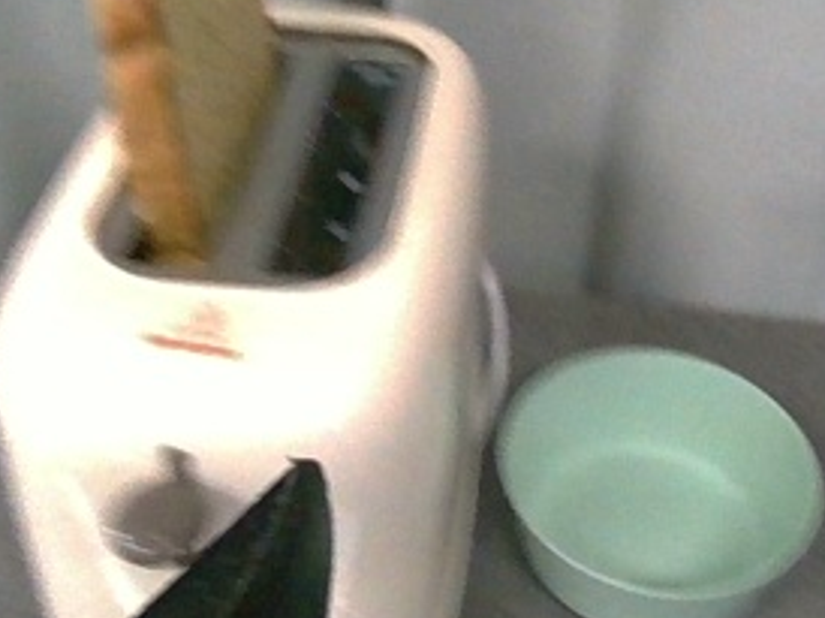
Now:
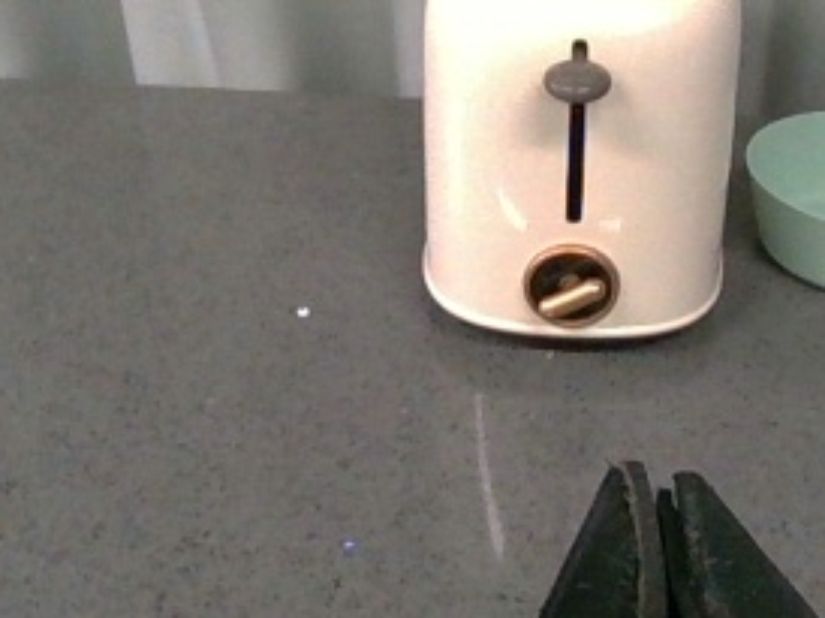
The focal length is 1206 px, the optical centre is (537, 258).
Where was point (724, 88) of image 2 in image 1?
[417, 468]
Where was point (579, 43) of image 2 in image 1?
[178, 454]
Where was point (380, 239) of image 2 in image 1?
hidden
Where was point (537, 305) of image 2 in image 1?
out of view
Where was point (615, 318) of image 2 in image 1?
out of view
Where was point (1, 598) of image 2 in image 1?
out of view
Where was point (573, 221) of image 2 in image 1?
out of view
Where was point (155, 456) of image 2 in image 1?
out of view
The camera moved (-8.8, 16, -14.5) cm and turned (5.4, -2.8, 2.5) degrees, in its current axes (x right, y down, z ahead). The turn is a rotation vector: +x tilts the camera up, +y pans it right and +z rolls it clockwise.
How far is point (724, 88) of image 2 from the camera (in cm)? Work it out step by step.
In image 1: (417, 468)
Lens distortion: small
With the camera's turn undone = (417, 468) rotated by (-5.4, 2.8, -2.5) degrees = (486, 590)
Shift in y = 590 - 88 = 502 px
Pixels from centre = 590 - 258 = 332 px
Depth = (focal length × move down - pixels from centre × move ahead) / shift = (1206 × 16 - 332 × (-14.5)) / 502 = (19296 - (-4814)) / 502 = 24110 / 502 = 48.0 cm
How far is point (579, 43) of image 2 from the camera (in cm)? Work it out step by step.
In image 1: (178, 454)
Lens distortion: small
With the camera's turn undone = (178, 454) rotated by (-5.4, 2.8, -2.5) degrees = (246, 584)
Shift in y = 584 - 43 = 541 px
Pixels from centre = 584 - 258 = 326 px
Depth = (focal length × move down - pixels from centre × move ahead) / shift = (1206 × 16 - 326 × (-14.5)) / 541 = (19296 - (-4727)) / 541 = 24023 / 541 = 44.4 cm
